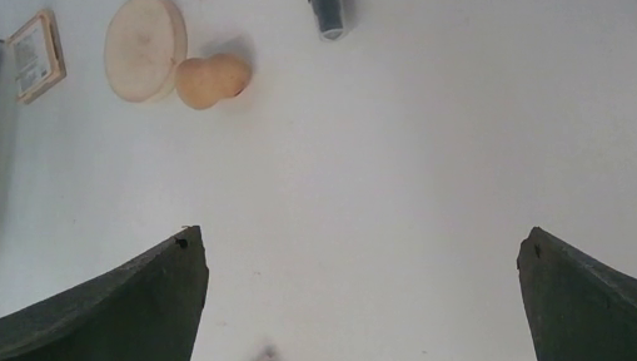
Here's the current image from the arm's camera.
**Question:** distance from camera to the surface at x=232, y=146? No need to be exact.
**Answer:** 416 millimetres.

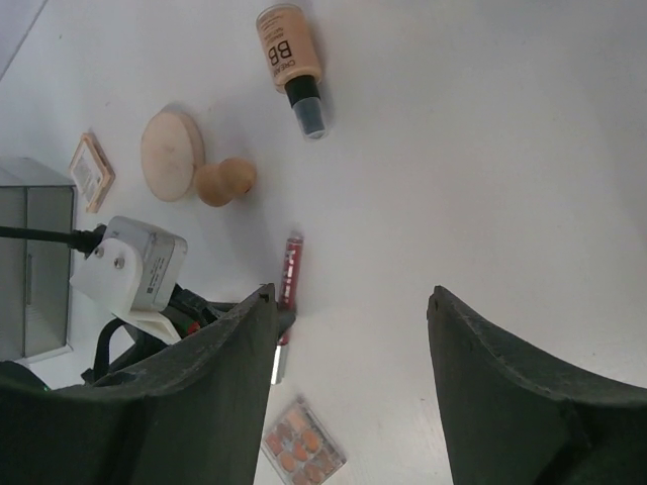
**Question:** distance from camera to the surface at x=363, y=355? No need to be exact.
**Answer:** 338 millimetres.

